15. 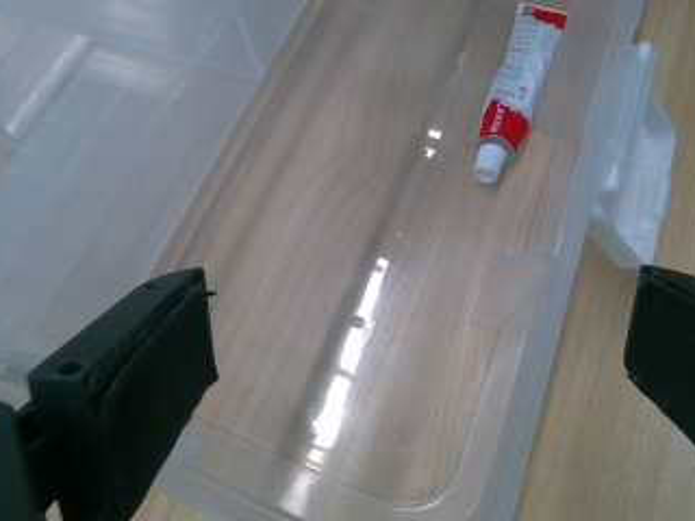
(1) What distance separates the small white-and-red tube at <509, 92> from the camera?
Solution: About 260 millimeters
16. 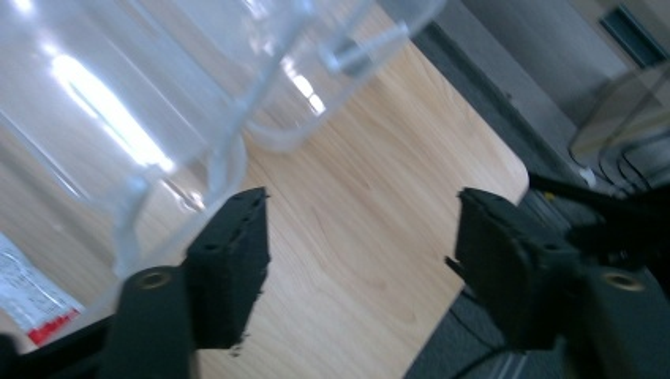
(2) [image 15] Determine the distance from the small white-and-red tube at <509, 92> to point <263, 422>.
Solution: About 220 millimeters
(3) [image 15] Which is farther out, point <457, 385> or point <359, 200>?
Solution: Point <359, 200>
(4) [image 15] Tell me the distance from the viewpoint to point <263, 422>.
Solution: About 232 millimeters
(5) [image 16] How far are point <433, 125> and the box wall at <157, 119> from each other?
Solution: About 279 millimeters
